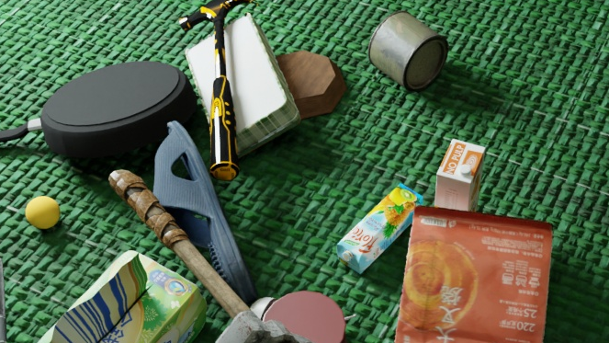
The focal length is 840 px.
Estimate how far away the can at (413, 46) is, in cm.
118.2
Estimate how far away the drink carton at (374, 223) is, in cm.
102.4
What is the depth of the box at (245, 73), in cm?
115.3
